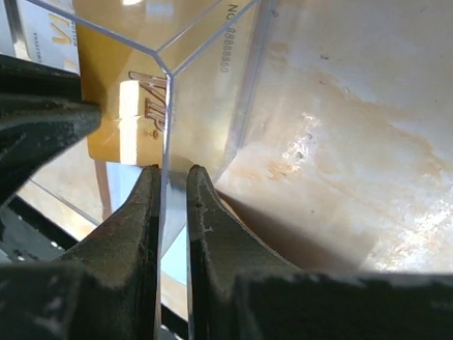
Quick one: lateral offset from the jaws to the gold card at column 142, row 5? Use a full sentence.
Compared with the fingertips, the gold card at column 142, row 5 sits off to the side by 1.0 cm left.
How far does the arm still need to advance before the fingertips are even with the gold card at column 142, row 5? Use a full sentence.
For the fingertips to be even with the gold card at column 142, row 5, the arm must advance 3.1 cm.
